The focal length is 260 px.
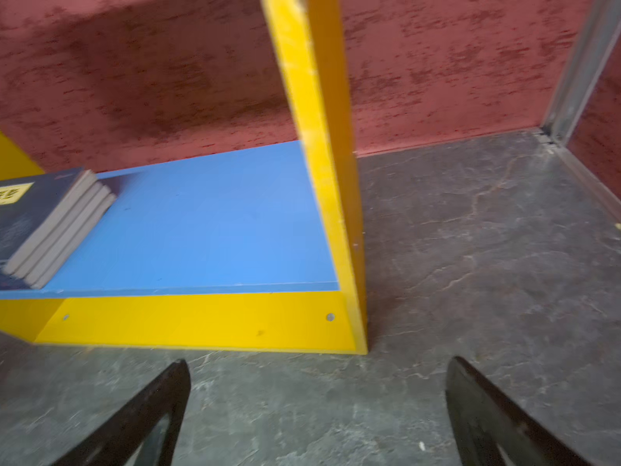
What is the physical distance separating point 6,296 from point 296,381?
1.055 feet

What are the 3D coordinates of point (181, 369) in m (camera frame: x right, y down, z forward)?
(-0.045, 0.045, 0.094)

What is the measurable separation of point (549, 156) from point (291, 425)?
522 millimetres

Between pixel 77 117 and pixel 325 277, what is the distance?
66.7 centimetres

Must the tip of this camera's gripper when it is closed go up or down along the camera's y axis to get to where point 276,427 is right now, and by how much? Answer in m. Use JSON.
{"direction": "down", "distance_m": 0.138}

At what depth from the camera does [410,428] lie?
0.814ft

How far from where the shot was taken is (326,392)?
28.3 cm

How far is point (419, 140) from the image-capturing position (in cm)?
53.5

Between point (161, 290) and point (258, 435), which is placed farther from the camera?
point (258, 435)

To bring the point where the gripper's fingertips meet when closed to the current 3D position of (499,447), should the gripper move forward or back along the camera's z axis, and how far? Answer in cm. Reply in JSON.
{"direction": "back", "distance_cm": 3.0}

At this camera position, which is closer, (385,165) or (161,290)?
(161,290)

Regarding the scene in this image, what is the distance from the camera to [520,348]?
26.6 cm

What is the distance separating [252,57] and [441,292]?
17.82 inches

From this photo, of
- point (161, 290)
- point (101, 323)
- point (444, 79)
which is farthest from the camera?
point (444, 79)

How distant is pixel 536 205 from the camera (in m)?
0.36

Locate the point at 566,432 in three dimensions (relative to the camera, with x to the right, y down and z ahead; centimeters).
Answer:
(21.6, 15.7, 22.2)

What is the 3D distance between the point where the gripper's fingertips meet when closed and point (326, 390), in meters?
0.22

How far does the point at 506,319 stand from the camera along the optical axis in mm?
285

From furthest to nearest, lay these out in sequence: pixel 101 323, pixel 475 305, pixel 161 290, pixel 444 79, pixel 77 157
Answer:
pixel 77 157 > pixel 444 79 > pixel 101 323 > pixel 475 305 > pixel 161 290

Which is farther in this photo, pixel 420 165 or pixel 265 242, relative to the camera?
pixel 420 165

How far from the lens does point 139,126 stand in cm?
55.8

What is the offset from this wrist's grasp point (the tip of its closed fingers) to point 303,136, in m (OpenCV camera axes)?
(-0.003, -0.088, 0.019)

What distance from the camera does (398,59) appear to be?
16.96 inches

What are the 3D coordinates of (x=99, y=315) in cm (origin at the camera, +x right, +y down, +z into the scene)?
(-32.4, 11.8, 41.1)

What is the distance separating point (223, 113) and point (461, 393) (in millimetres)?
561

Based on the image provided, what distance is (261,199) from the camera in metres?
0.28

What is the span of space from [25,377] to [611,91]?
95.0 centimetres
